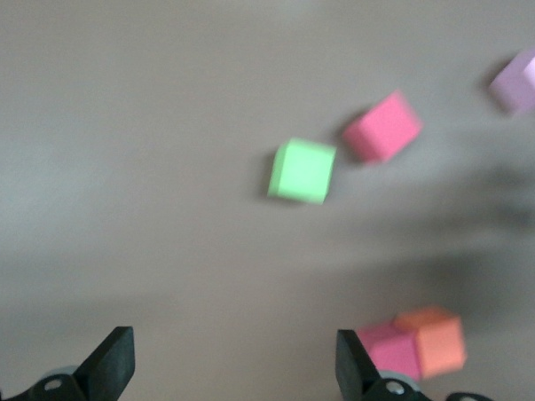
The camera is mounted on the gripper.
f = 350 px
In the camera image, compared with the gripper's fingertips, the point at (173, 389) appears lower.
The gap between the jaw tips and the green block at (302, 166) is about 294 mm.
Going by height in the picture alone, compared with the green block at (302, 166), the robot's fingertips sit lower.
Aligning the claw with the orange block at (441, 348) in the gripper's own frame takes 255 mm to the right and 138 mm down.
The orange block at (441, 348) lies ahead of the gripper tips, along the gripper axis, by 280 mm.
